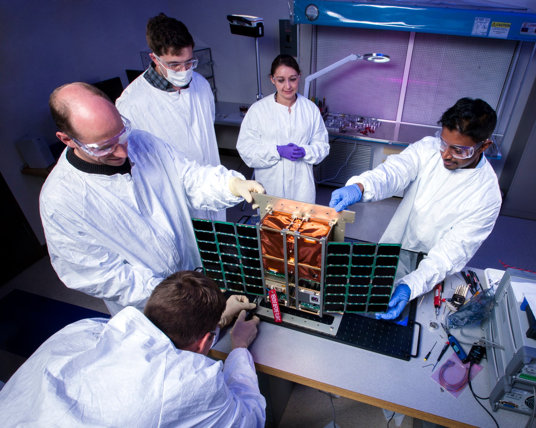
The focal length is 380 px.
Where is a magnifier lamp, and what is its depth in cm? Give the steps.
Location: (344, 61)
Edge pixels: (305, 81), (384, 53)
Span in pixels = √((384 - 305)² + (81 - 53)²) = 84 px
Physical span ≈ 42.6 cm
Depth = focal length · physical span / span in pixels = 380 · 42.6 / 84 = 192.7 cm
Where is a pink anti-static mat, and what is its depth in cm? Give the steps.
Location: (455, 374)
Edge pixels: (436, 381), (481, 366)
Span in pixels = √((481 - 436)² + (381 - 366)²) = 47 px
Physical span ≈ 12.3 cm
Depth = focal length · physical span / span in pixels = 380 · 12.3 / 47 = 99.4 cm
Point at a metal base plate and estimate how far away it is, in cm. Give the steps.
Location: (302, 321)
Edge pixels: (255, 310), (338, 328)
Span in pixels = √((338 - 255)² + (328 - 310)²) = 85 px
Physical span ≈ 24.4 cm
Depth = focal length · physical span / span in pixels = 380 · 24.4 / 85 = 109.1 cm
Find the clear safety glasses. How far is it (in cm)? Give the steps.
Location: (107, 143)
Edge pixels: (84, 151), (131, 129)
Span in pixels = √((131 - 84)² + (151 - 129)²) = 52 px
Physical span ≈ 13.3 cm
Depth = focal length · physical span / span in pixels = 380 · 13.3 / 52 = 97.2 cm
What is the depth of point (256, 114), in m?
1.829
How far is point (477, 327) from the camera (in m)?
1.082
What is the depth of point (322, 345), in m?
1.060
